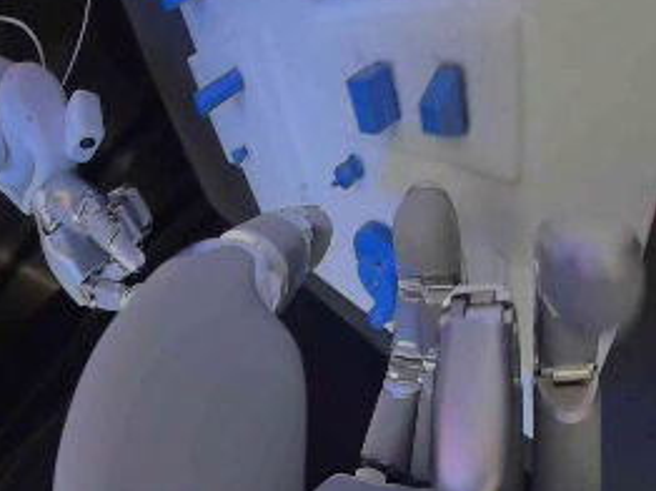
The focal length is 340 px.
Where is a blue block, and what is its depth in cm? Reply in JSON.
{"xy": [441, 108], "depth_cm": 11.2}
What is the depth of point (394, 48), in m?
0.131
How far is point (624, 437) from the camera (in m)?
0.154
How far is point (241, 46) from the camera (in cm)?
22.2
